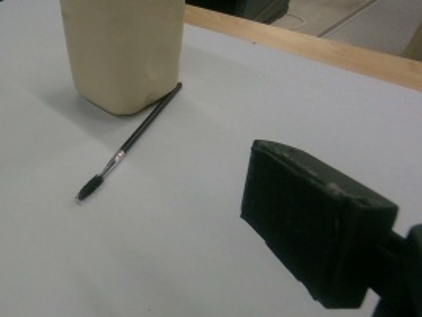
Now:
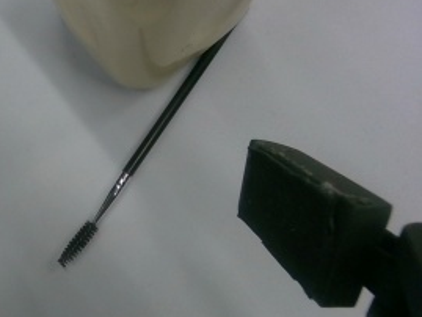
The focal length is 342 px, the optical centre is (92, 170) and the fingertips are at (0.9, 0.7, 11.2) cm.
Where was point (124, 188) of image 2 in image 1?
[120, 163]
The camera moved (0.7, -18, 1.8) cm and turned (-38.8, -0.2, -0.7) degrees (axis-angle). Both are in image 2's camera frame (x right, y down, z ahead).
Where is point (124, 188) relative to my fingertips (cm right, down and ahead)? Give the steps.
In image 1: (120, 163)
Lens distortion: small
With the camera's turn undone = (120, 163) rotated by (38.8, 0.2, 0.7) degrees = (132, -116)
Shift in y = -116 − 188 = -304 px
Pixels from centre = -116 − 170 = -286 px
Depth = (focal length × move down − pixels from centre × move ahead) / shift = (342 × (-18) − (-286) × 1.8) / (-304) = (-6156 − (-514.8)) / (-304) = -5641.2 / (-304) = 18.6 cm
Right of the camera = (x − centre x) × depth / focal length = (124 − 92) × 18.6 / 342 = 1.7 cm
Down from the camera = (y − centre y) × depth / focal length = (188 − 170) × 18.6 / 342 = 1.0 cm
Offset = (right, down, depth) − fingertips = (1.7, 1.0, 18.6) − (0.9, 0.7, 11.2) = (0.8, 0.3, 7.4) cm
Is that point where the fingertips would close? no
